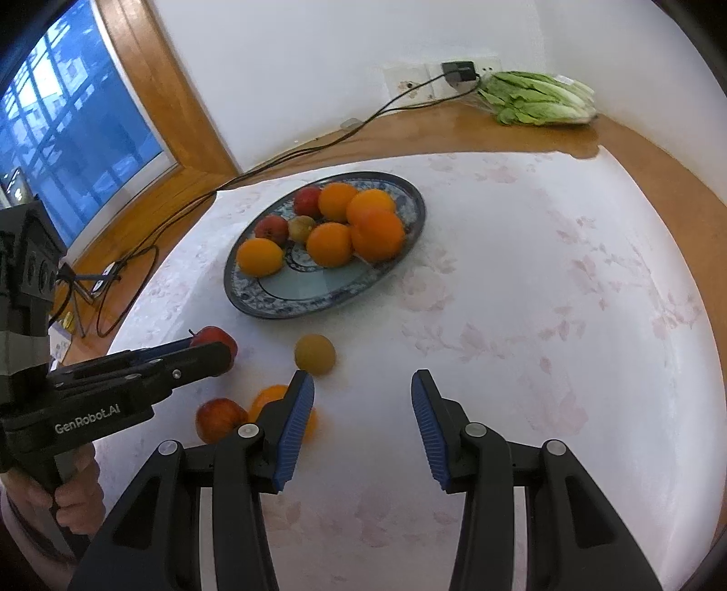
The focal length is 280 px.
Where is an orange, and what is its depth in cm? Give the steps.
Location: (329, 247)
Opposite edges: (326, 223), (331, 267)
Apparent size = sqrt((331 - 326)**2 + (267 - 223)**2) = 44 px
Actual size ~ 3.1 cm
Depth = focal length * actual size / apparent size = 280 * 3.1 / 44 = 19.7 cm
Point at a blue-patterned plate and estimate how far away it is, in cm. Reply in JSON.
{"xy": [304, 288], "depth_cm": 20.0}
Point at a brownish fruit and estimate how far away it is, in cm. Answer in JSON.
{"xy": [218, 417], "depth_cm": 13.0}
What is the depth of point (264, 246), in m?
0.204
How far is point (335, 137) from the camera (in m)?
0.442
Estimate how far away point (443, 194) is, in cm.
23.1
